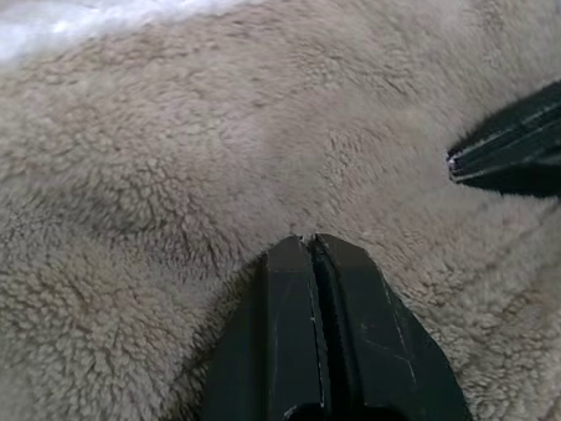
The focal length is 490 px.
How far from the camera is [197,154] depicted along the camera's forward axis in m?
0.096

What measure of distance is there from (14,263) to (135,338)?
2.3cm

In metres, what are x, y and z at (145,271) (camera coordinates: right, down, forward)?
(-0.024, 0.011, 0.085)

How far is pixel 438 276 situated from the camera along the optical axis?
98mm

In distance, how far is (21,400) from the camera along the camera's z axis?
0.227 ft

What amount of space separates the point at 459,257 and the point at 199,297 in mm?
55

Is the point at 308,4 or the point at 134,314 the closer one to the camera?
the point at 134,314

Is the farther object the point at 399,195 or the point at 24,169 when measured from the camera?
the point at 399,195

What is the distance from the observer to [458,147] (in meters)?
0.120

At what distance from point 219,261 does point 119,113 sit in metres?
0.034

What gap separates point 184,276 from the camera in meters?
0.086

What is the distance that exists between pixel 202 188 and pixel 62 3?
5.0 centimetres

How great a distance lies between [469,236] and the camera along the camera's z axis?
4.22 inches

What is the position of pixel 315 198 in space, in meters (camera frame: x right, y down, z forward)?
(0.007, -0.003, 0.104)

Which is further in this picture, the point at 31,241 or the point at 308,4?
the point at 308,4

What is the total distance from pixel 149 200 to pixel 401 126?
6.4cm

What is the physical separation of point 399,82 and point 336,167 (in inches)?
1.23

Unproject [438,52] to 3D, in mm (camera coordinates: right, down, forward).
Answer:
(41, -41, 129)

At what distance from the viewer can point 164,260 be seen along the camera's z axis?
0.287 feet

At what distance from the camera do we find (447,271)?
0.327ft

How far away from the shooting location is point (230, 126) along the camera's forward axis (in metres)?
0.102
